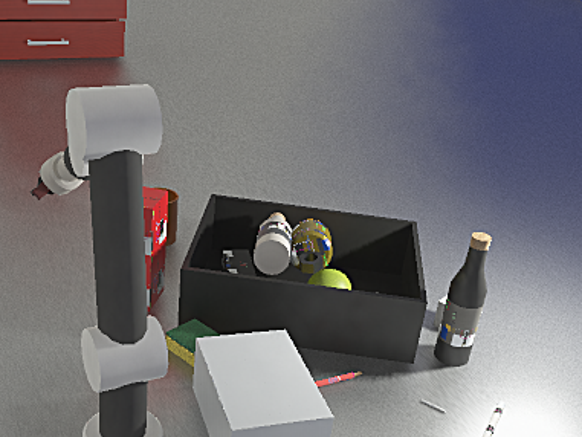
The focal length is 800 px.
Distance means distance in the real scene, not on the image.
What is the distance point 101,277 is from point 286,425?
0.999ft

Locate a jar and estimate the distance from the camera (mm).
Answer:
(310, 240), 1417 mm

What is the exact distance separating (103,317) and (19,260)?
0.59 meters

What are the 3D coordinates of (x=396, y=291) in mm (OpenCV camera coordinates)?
(202, 139, 1534)

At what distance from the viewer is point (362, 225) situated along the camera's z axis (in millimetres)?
1550

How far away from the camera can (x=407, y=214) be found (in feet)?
6.10

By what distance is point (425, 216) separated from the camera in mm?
1863

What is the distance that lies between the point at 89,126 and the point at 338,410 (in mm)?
592

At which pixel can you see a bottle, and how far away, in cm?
(463, 306), 128.7 cm

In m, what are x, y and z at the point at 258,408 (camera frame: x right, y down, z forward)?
(-0.042, 0.249, 1.040)

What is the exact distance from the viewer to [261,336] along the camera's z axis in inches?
46.77

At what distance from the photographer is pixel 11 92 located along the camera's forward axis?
230.9 centimetres

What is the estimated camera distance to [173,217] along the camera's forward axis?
5.185ft

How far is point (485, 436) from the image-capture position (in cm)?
116.7

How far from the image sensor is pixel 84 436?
1.04 meters
